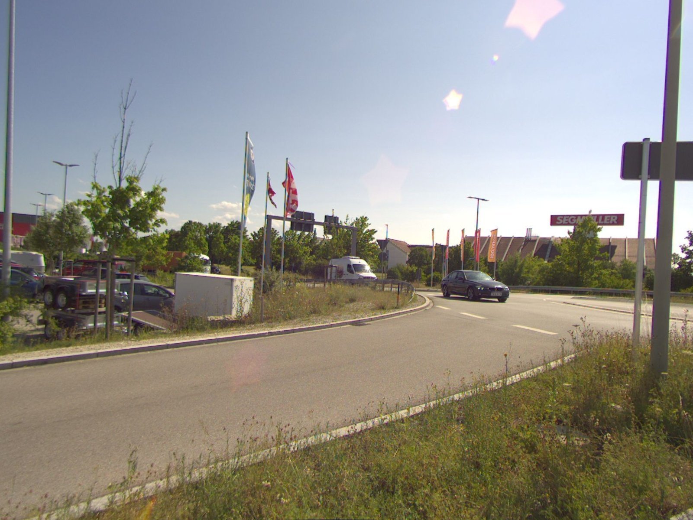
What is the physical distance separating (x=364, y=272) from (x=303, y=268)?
4105cm

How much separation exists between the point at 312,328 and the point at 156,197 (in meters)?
4.56

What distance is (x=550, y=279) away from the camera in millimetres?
53939

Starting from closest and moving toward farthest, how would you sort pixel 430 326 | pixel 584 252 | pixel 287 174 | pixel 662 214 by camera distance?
pixel 662 214, pixel 430 326, pixel 287 174, pixel 584 252

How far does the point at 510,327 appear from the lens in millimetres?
10026

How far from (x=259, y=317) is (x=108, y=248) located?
4.20m

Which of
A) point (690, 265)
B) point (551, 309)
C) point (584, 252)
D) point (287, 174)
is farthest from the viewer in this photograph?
point (690, 265)

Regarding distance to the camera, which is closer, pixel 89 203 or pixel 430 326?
pixel 89 203

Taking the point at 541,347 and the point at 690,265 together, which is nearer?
the point at 541,347

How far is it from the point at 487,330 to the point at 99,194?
9.05 m

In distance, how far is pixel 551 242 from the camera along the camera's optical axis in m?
52.7

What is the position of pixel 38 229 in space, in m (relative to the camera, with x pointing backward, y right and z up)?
(-29.95, -22.03, 2.07)

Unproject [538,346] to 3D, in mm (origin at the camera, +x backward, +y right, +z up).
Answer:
(-7710, 3422, -1497)

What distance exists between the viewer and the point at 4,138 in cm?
869

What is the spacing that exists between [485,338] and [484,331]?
1.01m

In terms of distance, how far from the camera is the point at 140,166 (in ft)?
32.5

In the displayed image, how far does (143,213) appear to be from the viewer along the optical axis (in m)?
9.60

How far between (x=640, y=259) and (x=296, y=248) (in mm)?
73224

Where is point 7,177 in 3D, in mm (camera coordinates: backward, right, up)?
(-8766, -7123, 1671)

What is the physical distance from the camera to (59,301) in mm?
12171

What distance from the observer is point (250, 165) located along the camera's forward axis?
19499 millimetres

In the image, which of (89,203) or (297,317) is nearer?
(89,203)

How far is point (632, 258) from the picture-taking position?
584 centimetres
